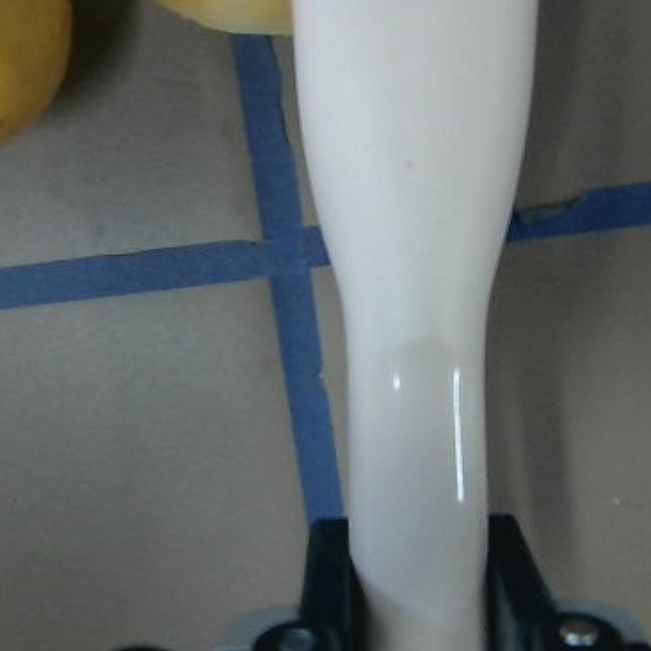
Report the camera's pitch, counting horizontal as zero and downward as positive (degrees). 73
